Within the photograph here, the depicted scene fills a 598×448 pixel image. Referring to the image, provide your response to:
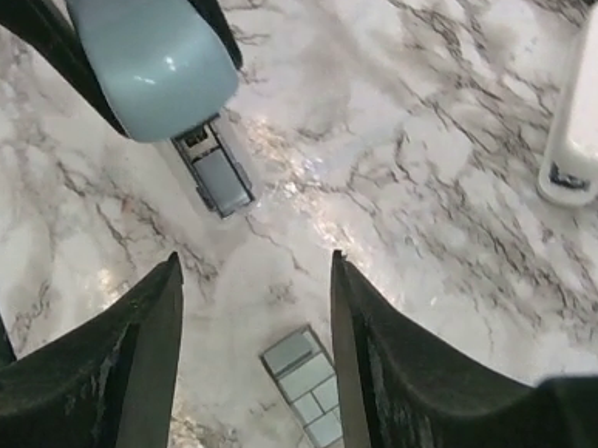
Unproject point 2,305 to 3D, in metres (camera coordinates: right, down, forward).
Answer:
(-0.168, 0.046, 0.339)

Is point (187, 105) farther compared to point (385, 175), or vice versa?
point (385, 175)

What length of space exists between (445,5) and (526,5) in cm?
4.7

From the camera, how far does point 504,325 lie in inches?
11.95

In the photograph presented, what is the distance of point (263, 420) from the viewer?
30.3cm

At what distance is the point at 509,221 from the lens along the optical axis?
319 millimetres

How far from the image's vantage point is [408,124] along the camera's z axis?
13.52 inches

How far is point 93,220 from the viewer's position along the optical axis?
0.349 meters

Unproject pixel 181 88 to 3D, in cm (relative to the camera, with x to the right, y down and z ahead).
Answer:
(-2.5, -2.8, 12.5)

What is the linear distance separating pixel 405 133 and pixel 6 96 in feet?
0.838

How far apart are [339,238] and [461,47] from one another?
0.137 metres

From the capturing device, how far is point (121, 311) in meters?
0.111

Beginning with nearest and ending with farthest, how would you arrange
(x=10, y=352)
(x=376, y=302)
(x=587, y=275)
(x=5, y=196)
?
(x=376, y=302), (x=587, y=275), (x=10, y=352), (x=5, y=196)

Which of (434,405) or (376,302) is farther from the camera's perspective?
(376,302)

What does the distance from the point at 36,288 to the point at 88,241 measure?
39 millimetres

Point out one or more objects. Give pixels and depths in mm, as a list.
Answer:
- staples (305, 386): 299 mm

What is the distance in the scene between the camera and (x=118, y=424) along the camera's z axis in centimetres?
9.2

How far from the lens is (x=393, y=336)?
0.098m
